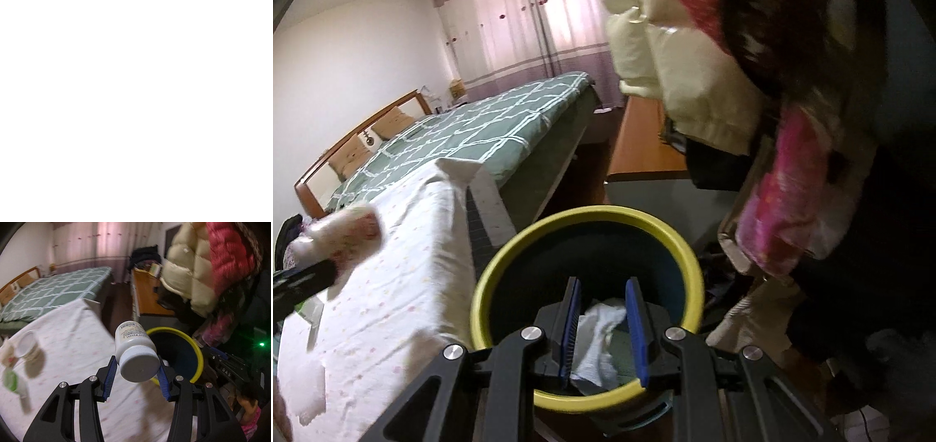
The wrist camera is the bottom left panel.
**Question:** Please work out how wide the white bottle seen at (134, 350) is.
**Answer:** About 0.044 meters.

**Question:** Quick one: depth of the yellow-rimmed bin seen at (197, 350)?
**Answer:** About 0.320 meters.

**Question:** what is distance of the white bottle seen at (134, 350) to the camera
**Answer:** About 0.096 meters.

